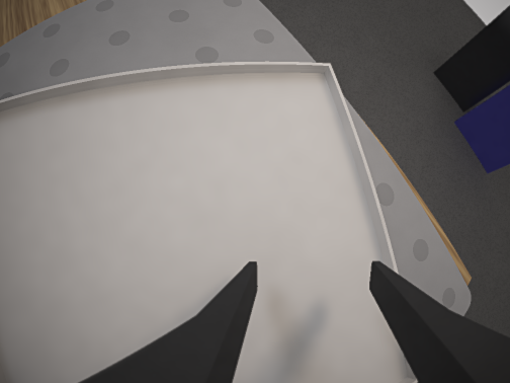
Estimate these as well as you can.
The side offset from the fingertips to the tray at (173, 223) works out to 70 mm left.
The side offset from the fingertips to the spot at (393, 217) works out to 57 mm right.
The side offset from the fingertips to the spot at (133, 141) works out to 98 mm left.
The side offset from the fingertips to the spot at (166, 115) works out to 83 mm left.
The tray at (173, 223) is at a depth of 129 mm.
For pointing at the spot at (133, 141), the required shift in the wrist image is up.
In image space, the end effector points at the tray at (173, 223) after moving up.
